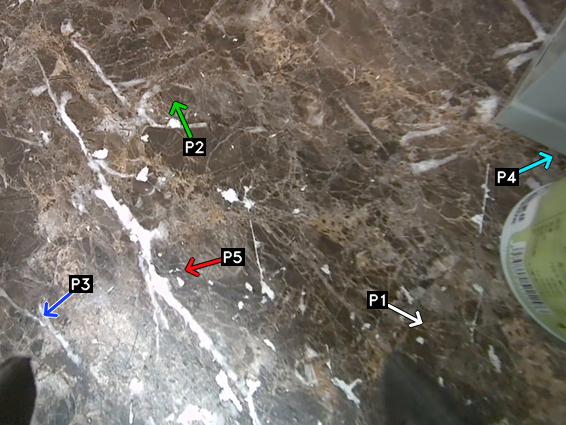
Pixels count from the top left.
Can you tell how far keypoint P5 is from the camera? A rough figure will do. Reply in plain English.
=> Somewhere near 216 mm.
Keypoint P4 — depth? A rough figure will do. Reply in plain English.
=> Looks like 212 mm.
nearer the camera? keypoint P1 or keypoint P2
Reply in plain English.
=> It looks like keypoint P1 is nearer.
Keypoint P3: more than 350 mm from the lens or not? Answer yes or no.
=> No
